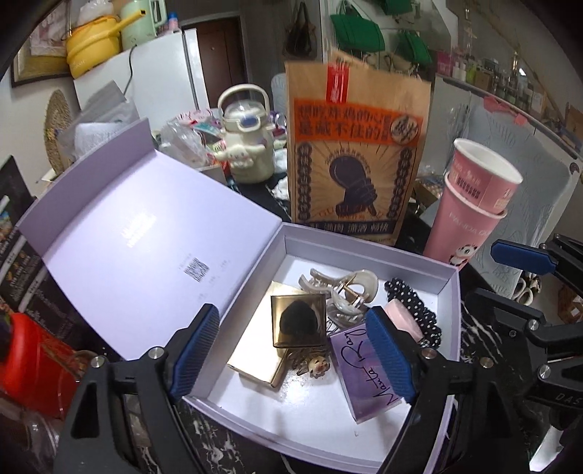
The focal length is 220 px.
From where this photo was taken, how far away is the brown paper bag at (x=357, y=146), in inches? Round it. 8 inches, roughly.
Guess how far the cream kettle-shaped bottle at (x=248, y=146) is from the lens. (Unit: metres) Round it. The camera is 0.36 metres from the cream kettle-shaped bottle at (x=248, y=146).
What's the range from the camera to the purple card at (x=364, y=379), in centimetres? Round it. Somewhere near 16 centimetres.
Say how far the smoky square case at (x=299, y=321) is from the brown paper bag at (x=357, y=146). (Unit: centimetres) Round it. Straight line: 18 centimetres.
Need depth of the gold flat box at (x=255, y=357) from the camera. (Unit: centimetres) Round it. 18 centimetres from the camera.
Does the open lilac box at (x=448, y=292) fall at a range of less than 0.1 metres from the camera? No
